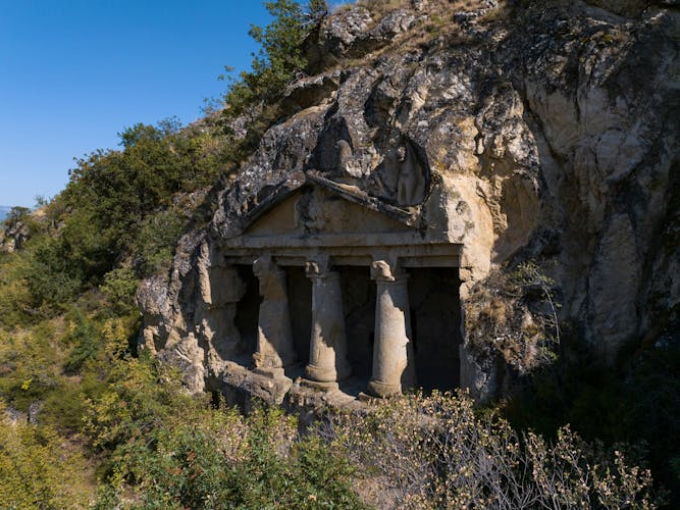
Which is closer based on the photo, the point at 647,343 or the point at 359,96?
the point at 647,343

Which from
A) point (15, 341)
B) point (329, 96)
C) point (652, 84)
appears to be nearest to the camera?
point (652, 84)

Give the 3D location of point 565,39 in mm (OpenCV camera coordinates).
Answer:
(3727, -3567, 7536)

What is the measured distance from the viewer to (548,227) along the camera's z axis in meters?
7.32

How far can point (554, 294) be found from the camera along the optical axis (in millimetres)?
6973

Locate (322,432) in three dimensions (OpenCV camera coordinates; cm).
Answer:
(-29, 293, 751)

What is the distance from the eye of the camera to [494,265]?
7.76 metres

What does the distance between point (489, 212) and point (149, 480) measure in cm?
643

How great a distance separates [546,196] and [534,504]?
4534 mm

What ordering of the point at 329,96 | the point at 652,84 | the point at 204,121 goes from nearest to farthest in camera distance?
1. the point at 652,84
2. the point at 329,96
3. the point at 204,121

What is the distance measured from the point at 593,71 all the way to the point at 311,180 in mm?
5339

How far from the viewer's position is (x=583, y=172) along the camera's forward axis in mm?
7137

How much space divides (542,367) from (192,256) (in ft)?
30.4

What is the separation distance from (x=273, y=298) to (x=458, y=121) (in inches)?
226

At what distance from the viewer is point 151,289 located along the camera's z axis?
12.8 metres

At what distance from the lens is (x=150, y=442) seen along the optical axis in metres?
9.76

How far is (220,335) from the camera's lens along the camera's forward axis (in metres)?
12.0

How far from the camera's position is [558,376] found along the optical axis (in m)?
6.25

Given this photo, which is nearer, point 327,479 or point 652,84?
point 327,479

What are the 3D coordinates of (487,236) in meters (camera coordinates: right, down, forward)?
(2.54, -0.32, 7.83)

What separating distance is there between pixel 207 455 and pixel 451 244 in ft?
16.2

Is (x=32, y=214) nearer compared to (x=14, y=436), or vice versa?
(x=14, y=436)

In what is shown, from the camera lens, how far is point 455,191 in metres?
7.60
